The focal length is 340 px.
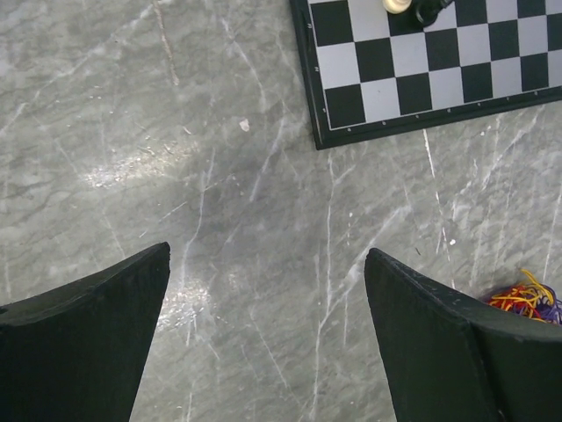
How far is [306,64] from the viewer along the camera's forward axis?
29.5cm

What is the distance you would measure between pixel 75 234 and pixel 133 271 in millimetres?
216

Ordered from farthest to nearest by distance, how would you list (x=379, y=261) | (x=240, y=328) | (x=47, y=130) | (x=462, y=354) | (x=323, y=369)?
(x=323, y=369)
(x=240, y=328)
(x=47, y=130)
(x=379, y=261)
(x=462, y=354)

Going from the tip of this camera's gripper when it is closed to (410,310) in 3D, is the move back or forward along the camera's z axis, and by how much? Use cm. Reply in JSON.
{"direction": "back", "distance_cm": 5.3}

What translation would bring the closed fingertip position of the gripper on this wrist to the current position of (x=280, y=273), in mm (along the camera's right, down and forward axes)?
(7, 42, 188)

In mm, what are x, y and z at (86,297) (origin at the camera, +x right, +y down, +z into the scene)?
(-50, 22, 88)

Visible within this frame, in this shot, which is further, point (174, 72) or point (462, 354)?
point (174, 72)

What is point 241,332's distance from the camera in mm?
336

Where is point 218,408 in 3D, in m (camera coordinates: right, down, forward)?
(-0.062, 0.195, 0.341)

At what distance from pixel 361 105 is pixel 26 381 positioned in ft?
0.998

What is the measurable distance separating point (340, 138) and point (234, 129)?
9.5cm

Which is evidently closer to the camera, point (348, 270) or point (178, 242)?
point (178, 242)

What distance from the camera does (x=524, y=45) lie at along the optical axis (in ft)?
1.126

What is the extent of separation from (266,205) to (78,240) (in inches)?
6.52

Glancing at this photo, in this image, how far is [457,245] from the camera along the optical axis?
1.248 feet

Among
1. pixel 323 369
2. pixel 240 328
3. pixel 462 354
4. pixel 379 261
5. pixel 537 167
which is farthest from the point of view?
pixel 537 167

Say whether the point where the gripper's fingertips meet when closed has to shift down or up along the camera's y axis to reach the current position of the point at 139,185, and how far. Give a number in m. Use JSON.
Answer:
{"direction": "up", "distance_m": 0.041}

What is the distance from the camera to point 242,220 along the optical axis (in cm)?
32.1

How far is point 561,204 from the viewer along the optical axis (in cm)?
40.7

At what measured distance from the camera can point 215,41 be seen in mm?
295

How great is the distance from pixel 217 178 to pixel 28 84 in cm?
16.4

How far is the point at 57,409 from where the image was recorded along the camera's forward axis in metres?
0.078

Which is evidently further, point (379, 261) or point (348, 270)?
point (348, 270)

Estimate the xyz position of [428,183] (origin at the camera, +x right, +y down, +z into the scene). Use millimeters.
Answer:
(157, -32, 362)

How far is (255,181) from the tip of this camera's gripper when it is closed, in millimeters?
177

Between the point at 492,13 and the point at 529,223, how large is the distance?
0.770 ft

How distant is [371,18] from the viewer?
0.303 m
